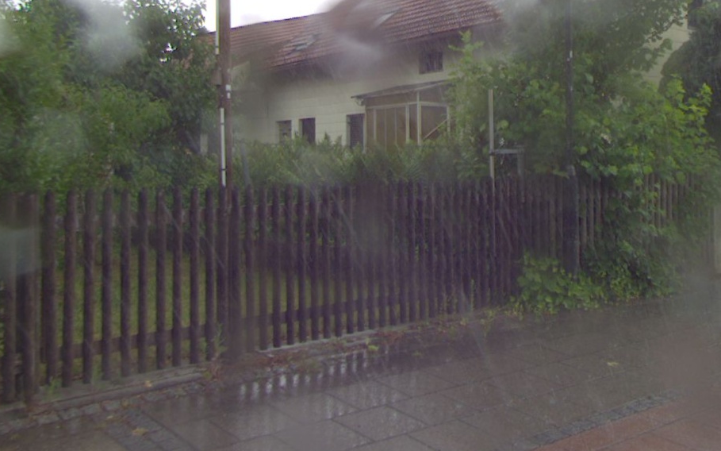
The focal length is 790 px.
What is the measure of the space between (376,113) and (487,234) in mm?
12260

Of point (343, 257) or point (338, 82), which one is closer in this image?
point (343, 257)

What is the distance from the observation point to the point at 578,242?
694 cm

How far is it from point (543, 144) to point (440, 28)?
11.9 metres

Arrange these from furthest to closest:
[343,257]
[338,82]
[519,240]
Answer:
[338,82] → [343,257] → [519,240]

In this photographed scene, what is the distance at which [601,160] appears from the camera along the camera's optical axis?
699cm

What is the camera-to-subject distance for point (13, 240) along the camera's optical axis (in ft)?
12.9

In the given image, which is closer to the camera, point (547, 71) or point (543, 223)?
point (543, 223)

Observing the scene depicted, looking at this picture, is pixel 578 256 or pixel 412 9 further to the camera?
pixel 412 9

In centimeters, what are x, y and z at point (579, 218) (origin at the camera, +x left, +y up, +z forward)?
(-191, 6, 690)

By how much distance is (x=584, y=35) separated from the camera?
7.31 m

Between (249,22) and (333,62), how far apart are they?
8744 millimetres

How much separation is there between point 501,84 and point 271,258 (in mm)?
3028

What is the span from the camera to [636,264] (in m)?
7.32

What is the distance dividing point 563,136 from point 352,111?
1545 centimetres

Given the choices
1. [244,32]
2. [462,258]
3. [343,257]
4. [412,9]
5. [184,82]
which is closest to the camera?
[462,258]

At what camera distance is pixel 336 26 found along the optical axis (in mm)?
24077

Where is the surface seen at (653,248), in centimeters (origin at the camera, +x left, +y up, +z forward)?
(-279, -20, 754)

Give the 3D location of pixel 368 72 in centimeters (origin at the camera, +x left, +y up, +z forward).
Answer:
(-23, 405, 2145)

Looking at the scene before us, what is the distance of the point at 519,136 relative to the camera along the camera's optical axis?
7.33 m

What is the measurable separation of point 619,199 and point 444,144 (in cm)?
176

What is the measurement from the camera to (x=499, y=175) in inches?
294

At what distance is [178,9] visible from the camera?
12.0 meters
